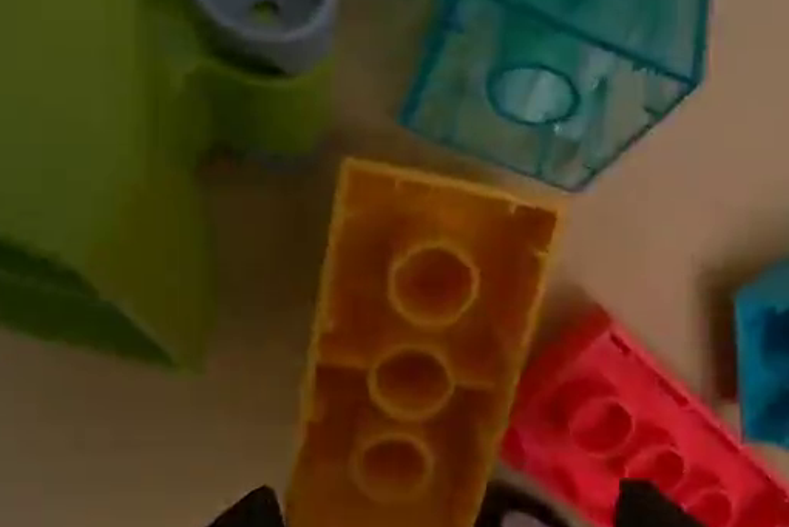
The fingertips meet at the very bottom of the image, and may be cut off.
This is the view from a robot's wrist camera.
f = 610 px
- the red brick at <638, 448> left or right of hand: Right.
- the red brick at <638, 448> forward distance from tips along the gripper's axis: 2.0 cm.
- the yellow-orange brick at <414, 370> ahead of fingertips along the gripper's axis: 1.1 cm.
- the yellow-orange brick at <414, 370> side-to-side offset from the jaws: 0.6 cm to the left.
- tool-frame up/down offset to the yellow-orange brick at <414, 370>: 2.0 cm up.
